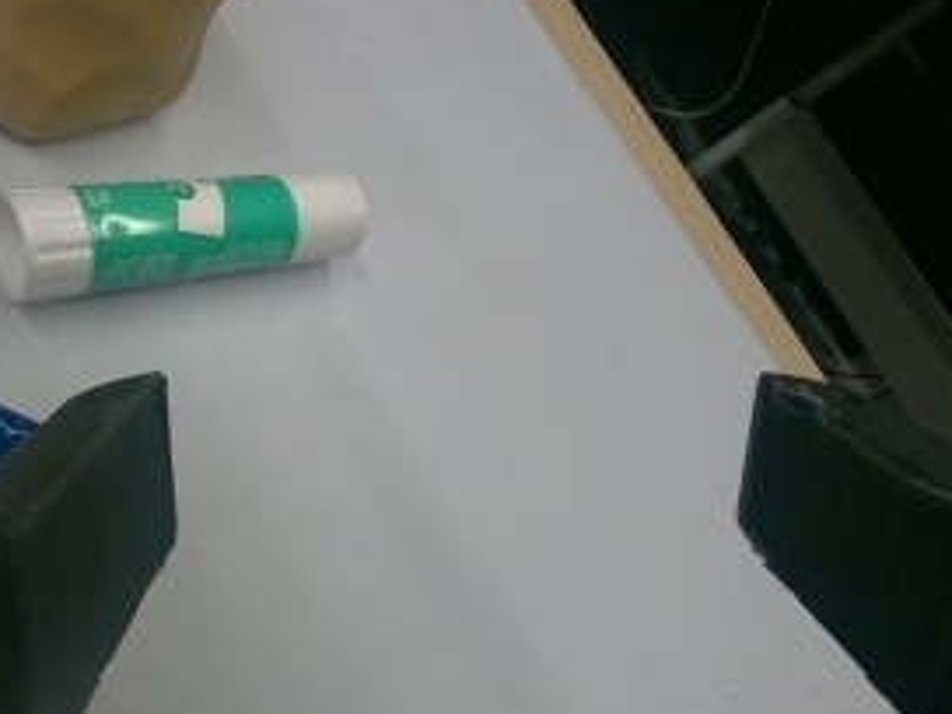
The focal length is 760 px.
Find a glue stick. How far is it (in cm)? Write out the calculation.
Location: (92, 239)
Endpoints: (177, 185), (184, 279)
Span in pixels = sqrt((184 - 177)^2 + (279 - 185)^2) = 94 px
Actual span: about 2.2 cm
Depth = focal length * actual span / span in pixels = 760 * 2.2 / 94 = 17.8 cm
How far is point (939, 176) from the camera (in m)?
1.359
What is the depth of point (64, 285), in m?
0.167
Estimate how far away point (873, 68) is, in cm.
132.3
